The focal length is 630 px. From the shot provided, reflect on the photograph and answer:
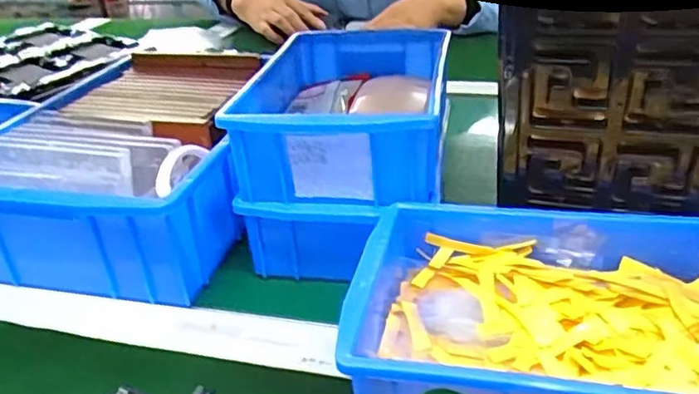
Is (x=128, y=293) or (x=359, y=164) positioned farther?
(x=128, y=293)

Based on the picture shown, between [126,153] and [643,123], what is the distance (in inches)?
13.10

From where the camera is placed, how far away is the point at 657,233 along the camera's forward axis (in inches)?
13.33

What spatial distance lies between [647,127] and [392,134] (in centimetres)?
13.4

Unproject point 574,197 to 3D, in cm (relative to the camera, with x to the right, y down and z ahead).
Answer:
(13.2, 0.0, 36.7)

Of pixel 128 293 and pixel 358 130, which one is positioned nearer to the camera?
pixel 358 130

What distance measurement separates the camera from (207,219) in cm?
42.4

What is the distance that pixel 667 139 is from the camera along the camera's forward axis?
0.321 meters

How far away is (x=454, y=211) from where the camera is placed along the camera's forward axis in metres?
0.365

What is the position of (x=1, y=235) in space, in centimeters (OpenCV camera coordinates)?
(-23.4, 2.6, 42.1)

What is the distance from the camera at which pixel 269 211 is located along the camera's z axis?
0.401 m

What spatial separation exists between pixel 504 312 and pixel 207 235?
8.24 inches

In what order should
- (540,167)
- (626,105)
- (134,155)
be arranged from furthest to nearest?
(134,155) → (540,167) → (626,105)

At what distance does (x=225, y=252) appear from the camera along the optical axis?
453mm

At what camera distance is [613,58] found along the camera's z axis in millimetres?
303

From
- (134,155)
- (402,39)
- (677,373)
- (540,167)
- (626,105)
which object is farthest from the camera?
(402,39)

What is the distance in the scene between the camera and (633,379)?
0.279 m

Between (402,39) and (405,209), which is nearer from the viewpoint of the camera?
(405,209)

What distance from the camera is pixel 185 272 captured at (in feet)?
1.319

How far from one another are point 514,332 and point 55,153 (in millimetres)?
340

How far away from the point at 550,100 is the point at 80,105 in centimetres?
39.7

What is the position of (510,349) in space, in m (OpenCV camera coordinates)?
(0.076, 0.072, 0.295)

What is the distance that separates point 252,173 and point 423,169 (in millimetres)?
106
